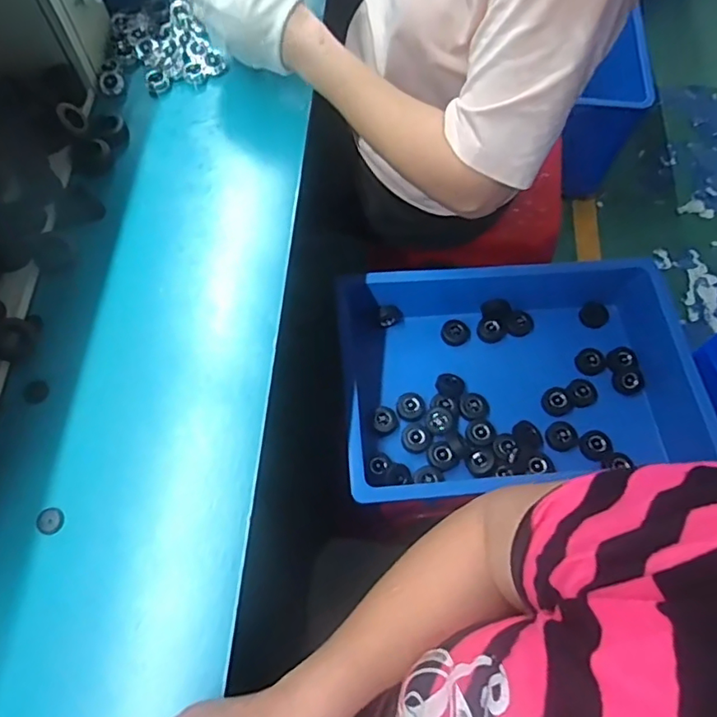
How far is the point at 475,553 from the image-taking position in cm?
37.4

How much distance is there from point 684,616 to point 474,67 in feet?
1.608

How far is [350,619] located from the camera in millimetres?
371

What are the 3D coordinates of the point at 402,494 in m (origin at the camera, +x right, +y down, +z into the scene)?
(0.050, 0.158, 0.633)

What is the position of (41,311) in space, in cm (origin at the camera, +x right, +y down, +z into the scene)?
(-30.1, -4.4, 51.7)

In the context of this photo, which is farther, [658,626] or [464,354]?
[464,354]

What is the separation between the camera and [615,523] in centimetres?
24.9

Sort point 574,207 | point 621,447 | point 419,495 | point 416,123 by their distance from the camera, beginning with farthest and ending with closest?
point 574,207 > point 621,447 > point 419,495 > point 416,123

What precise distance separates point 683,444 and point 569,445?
0.575 ft

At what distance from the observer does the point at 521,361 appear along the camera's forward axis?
822 mm

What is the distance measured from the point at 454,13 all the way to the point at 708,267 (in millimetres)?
1407

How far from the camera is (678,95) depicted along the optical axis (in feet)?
7.288

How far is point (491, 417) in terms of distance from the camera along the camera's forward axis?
77.1cm

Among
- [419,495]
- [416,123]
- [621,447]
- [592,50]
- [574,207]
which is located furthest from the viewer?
[574,207]

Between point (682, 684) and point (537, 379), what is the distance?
0.641 meters

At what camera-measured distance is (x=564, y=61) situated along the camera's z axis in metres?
0.479

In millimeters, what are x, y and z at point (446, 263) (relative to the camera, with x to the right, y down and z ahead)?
(155, -167, 1002)

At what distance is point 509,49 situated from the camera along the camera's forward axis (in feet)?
1.619

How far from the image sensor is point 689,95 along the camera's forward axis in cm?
222.1

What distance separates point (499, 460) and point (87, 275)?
1.761 feet

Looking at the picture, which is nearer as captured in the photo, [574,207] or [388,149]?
[388,149]

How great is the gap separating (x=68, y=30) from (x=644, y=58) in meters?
1.549

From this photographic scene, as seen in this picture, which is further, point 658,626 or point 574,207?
point 574,207
